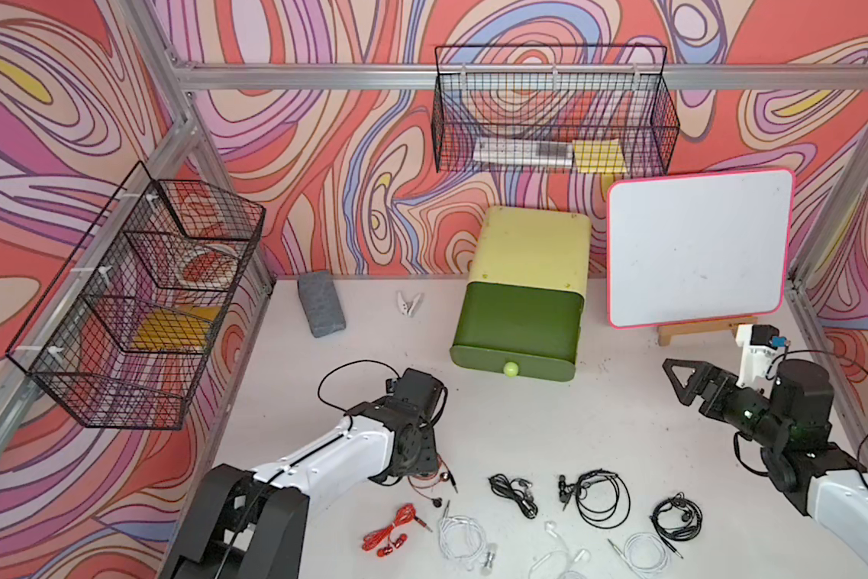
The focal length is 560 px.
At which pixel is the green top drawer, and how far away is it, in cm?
(521, 330), 94.0 cm
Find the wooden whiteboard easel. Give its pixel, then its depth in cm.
(664, 333), 107.6 cm
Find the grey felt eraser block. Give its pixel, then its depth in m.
(317, 291), 1.166 m
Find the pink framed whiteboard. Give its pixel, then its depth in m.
(692, 247), 1.027 m
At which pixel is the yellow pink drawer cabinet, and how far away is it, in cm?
(521, 246), 97.3 cm
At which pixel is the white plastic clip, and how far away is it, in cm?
(404, 308), 114.2 cm
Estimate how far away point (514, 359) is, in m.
0.869
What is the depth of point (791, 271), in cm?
125.2
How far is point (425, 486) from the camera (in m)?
0.922
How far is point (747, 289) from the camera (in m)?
1.070
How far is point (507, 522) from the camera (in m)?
0.887
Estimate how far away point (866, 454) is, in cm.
98.3
